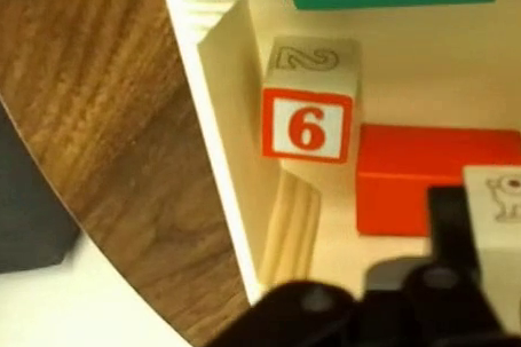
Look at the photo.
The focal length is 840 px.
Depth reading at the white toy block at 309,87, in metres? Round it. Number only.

0.27

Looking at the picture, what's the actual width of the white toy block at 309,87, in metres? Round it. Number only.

0.03

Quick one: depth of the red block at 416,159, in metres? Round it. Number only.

0.30

